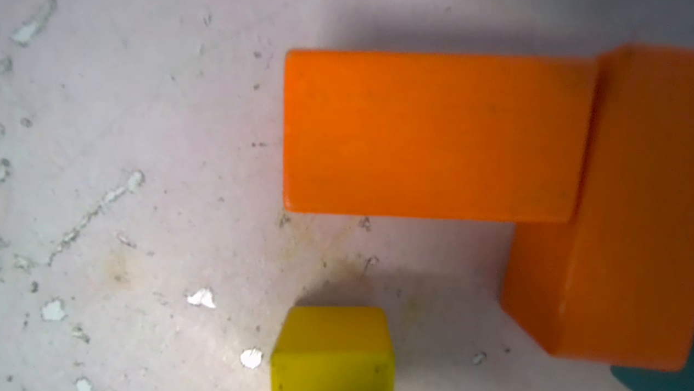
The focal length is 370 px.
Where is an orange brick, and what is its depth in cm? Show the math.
Location: (417, 136)
Edges: (285, 132), (585, 140)
Size in the image = sqrt((585 - 285)^2 + (140 - 132)^2) = 300 px
Actual size: about 6.0 cm
Depth = focal length * actual size / size in the image = 370 * 6.0 / 300 = 7.4 cm
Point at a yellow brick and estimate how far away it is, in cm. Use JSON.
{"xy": [332, 356], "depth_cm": 8.2}
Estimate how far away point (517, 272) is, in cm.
10.1
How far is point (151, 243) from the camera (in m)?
0.111
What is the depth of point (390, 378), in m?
0.084
